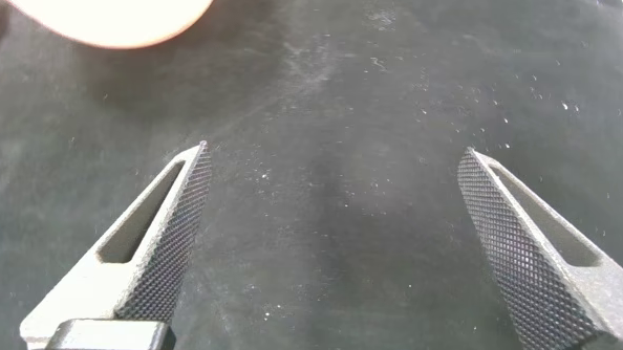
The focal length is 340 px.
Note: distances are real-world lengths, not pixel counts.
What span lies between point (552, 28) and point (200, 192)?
28.4 cm

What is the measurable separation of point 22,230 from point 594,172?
343 millimetres

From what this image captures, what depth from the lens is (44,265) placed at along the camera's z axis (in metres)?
0.185

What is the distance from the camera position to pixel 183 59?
9.54 inches

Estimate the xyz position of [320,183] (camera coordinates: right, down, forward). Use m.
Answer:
(0.005, 0.005, 0.205)

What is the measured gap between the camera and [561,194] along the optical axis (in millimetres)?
203

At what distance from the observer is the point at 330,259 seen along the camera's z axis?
0.617 ft

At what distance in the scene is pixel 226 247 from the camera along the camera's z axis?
19.0cm

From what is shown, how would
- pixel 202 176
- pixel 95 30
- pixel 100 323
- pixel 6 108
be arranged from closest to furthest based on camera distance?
1. pixel 100 323
2. pixel 202 176
3. pixel 95 30
4. pixel 6 108

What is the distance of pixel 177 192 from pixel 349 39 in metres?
0.193

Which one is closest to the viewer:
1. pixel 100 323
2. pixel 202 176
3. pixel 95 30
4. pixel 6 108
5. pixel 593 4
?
pixel 100 323

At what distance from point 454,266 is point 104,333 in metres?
0.170

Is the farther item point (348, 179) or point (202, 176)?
point (348, 179)

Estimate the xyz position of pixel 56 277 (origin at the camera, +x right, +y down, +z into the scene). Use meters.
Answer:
(-0.139, 0.056, 0.183)

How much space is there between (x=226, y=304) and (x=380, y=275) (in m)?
0.084

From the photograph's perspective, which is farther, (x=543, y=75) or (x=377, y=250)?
(x=543, y=75)

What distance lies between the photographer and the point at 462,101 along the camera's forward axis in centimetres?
22.8

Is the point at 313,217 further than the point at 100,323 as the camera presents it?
Yes

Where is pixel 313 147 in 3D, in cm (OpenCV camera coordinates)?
(0.1, -1.7, 21.5)

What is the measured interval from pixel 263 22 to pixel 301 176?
0.424 ft

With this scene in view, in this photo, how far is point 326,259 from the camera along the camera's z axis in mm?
188

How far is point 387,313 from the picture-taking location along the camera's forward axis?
178 millimetres

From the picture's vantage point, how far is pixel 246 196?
7.95 inches
